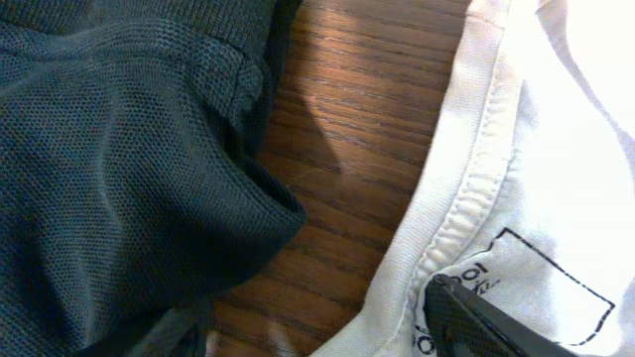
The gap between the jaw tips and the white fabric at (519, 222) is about 0.064 meters.
